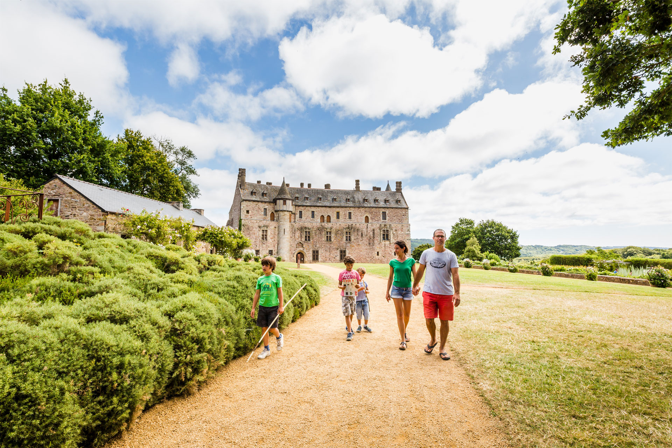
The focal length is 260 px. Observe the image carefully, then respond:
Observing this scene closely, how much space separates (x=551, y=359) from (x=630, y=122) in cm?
465

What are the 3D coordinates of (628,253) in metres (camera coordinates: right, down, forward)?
(48.69, 4.98, 44.09)

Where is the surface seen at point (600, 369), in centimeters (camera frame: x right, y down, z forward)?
(426, 235, 427)

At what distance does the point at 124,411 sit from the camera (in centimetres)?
289

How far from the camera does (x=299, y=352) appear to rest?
213 inches

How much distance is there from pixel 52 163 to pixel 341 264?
28720 millimetres

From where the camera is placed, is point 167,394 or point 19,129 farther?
point 19,129

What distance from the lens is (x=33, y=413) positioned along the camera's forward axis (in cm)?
222

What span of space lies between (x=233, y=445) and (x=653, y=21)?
822 cm

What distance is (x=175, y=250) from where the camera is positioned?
952 cm

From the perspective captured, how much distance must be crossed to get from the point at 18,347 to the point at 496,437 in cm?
489

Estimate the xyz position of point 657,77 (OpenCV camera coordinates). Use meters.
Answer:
(5.99, -2.73, 4.94)

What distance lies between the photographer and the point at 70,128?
22234mm

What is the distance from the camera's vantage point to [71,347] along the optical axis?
8.86 feet

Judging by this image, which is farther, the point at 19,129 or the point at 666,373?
the point at 19,129

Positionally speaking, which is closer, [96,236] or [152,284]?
[152,284]

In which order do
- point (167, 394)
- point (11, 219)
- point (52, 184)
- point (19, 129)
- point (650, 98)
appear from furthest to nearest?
point (19, 129) → point (52, 184) → point (11, 219) → point (650, 98) → point (167, 394)

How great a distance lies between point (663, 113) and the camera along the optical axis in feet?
15.0

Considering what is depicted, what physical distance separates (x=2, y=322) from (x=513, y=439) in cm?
543

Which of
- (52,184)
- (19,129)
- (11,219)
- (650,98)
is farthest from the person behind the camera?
(19,129)

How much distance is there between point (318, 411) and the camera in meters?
3.47

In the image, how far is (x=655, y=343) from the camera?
17.4 feet

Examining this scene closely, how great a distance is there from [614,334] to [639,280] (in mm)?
15937
